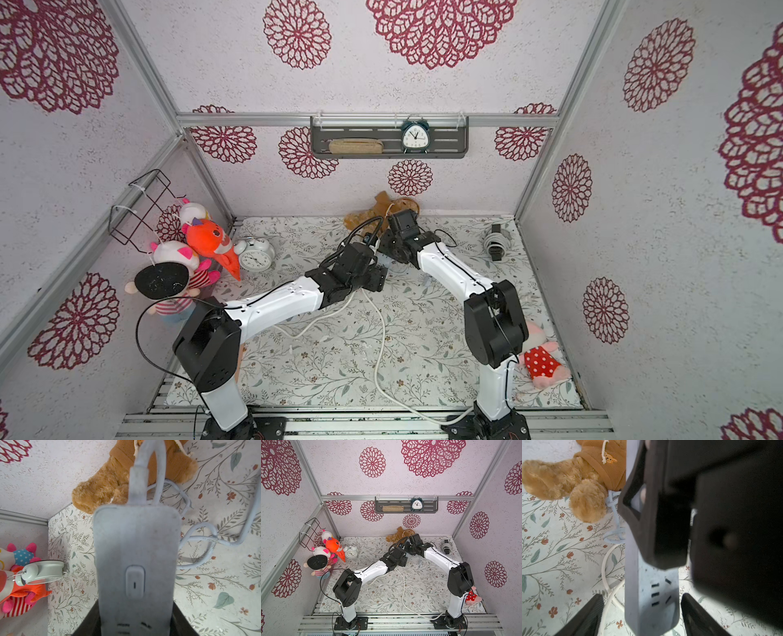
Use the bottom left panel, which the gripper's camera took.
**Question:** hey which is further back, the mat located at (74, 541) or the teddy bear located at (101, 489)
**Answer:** The mat, it's more distant.

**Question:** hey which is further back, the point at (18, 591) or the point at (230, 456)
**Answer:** The point at (18, 591), it's more distant.

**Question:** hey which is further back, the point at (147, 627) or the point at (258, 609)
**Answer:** The point at (258, 609), it's more distant.

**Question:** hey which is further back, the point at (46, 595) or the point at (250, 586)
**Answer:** The point at (46, 595), it's more distant.

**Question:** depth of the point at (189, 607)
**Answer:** Roughly 212 millimeters from the viewpoint.

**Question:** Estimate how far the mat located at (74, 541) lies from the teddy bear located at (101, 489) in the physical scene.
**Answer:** They're about 276 millimeters apart.

